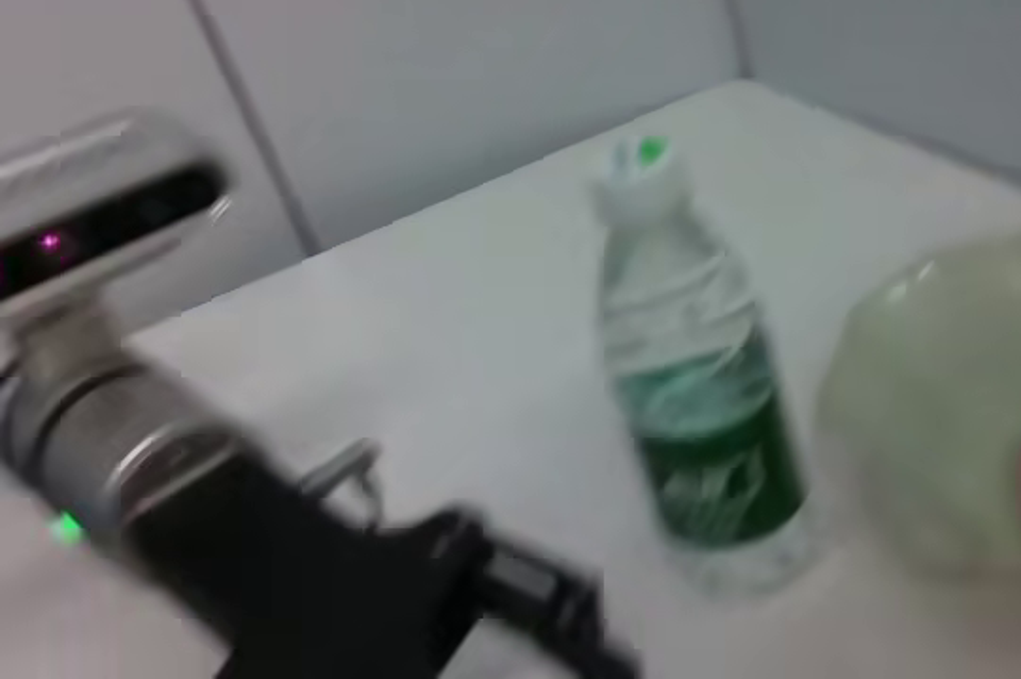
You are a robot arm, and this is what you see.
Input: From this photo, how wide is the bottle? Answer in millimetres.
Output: 57 mm
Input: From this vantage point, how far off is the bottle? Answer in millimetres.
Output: 381 mm
